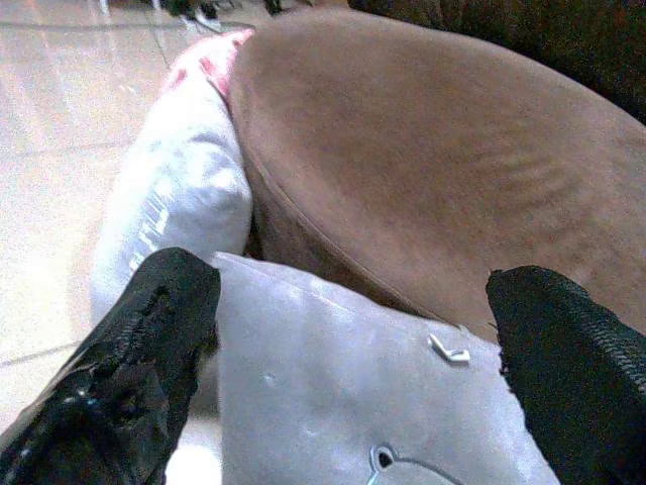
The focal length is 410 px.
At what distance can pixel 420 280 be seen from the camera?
0.29 meters

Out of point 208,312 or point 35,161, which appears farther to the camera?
point 35,161

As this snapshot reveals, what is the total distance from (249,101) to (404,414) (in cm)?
36.4

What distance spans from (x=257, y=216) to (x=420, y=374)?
0.24 metres

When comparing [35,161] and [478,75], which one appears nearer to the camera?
[478,75]

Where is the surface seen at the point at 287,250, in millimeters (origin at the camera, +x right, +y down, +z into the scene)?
(-34, 12, 386)

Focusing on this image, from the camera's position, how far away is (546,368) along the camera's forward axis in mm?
79

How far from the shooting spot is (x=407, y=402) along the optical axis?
210mm

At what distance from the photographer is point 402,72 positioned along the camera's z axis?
1.500 feet

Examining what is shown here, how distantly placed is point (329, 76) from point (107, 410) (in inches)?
17.36

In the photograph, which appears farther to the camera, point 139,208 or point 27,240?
point 27,240

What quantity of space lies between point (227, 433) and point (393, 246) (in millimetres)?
171

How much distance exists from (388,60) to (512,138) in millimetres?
179

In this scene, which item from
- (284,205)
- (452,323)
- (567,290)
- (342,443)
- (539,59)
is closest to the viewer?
(567,290)

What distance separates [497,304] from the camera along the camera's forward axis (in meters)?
0.10

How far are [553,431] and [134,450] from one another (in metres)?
0.07

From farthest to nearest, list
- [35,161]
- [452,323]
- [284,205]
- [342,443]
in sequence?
[35,161] → [284,205] → [452,323] → [342,443]

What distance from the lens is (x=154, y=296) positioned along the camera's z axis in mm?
73

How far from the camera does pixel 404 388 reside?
0.21 meters

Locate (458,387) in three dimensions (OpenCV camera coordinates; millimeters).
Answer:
(71, 78, 213)

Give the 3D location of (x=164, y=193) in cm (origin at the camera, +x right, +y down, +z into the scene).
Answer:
(-14.1, -3.9, 36.2)

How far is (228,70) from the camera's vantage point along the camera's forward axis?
53.8cm

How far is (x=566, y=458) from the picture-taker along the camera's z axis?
0.07 m
